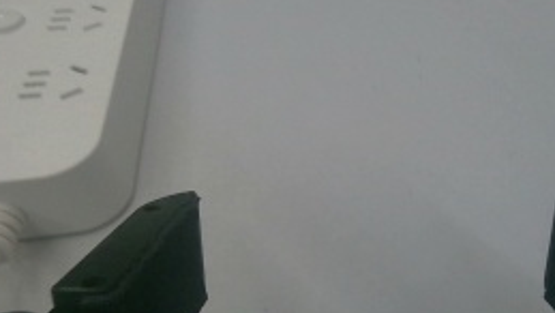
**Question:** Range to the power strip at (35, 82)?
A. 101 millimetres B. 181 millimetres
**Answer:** B

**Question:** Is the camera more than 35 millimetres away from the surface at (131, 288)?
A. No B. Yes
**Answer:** B

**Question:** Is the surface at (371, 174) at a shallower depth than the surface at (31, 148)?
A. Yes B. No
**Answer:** B

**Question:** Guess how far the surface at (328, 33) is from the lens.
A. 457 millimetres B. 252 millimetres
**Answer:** B

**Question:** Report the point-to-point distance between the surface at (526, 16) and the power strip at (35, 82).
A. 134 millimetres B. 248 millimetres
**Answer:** B

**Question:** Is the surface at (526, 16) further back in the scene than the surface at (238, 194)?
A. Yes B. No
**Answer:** A

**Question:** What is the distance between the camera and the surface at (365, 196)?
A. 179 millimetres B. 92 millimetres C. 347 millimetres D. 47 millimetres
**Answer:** A

